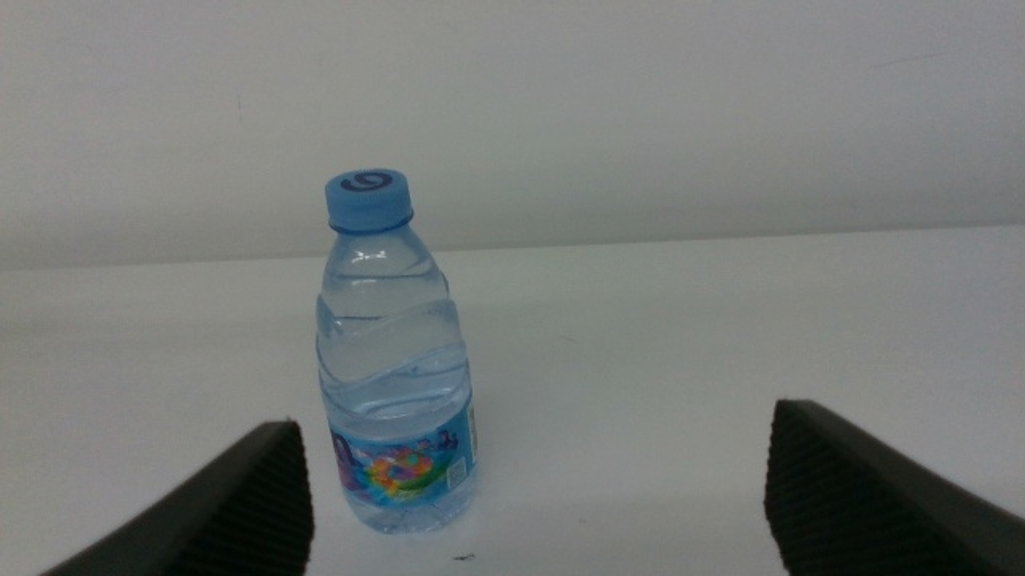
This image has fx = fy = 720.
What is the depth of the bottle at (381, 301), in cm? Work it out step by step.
Physical size ≈ 16.0 cm
Endpoints: (360, 172), (420, 530)
Size in the image = √((420 - 360)² + (530 - 172)²) = 363 px
Depth = focal length · physical size / size in the image = 720 · 16.0 / 363 = 31.7 cm
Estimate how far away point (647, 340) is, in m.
0.47
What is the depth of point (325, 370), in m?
0.30
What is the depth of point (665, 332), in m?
0.47
